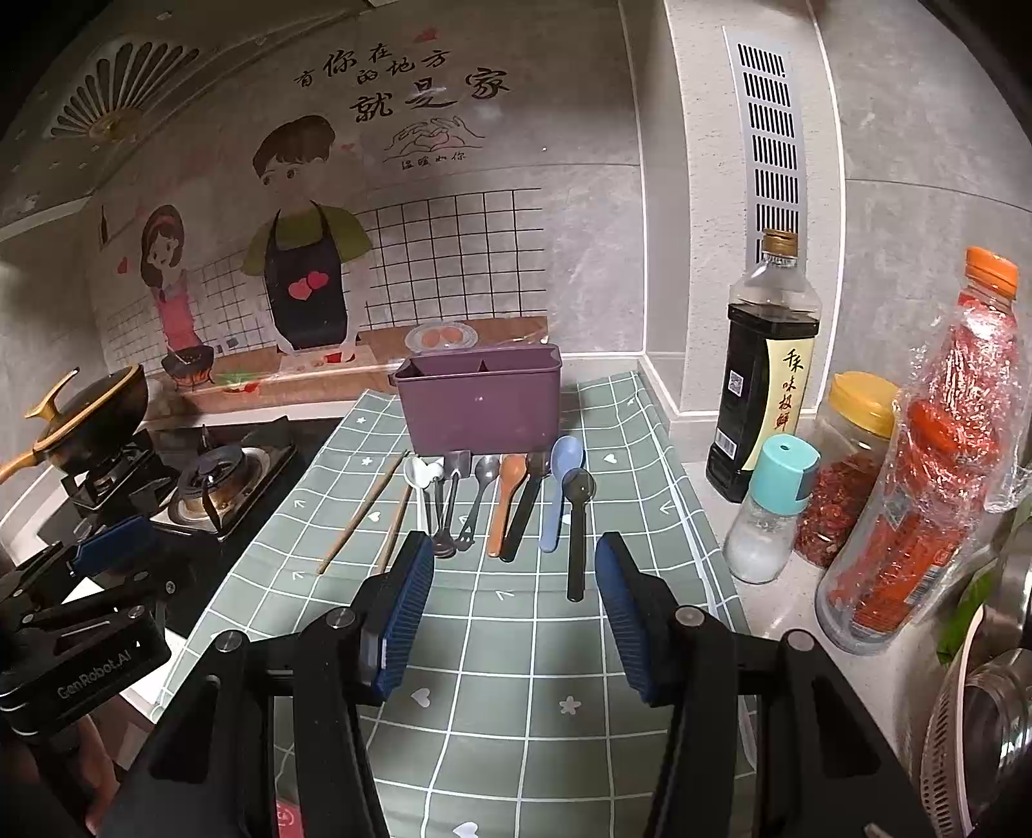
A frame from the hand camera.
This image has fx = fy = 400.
Q1. Which way should the camera turn, right or left, for the soy sauce bottle seen at (772, 307) to leave the frame before whatever is at the centre of the current view does?
A1. left

Q2. Which side edge of the image does the salt shaker manage to be nearer to than the black spoon seen at (578, 484), right or left?
A2. right

Q3. To move the soy sauce bottle seen at (772, 307) closer to the middle of the picture, which way would it have to go, left or right?
A3. left

Q4. Assuming x increases rightward, does the salt shaker have a larger x-coordinate than the image's centre pixel?
A4. yes

Q5. If this picture were rotated 90 degrees clockwise, which of the soy sauce bottle seen at (772, 307) or the salt shaker would be further left?
A5. the salt shaker

Q6. With y pointing up, when moving the mouse from the salt shaker to the soy sauce bottle seen at (772, 307), is the vertical offset positive or negative?
A6. positive

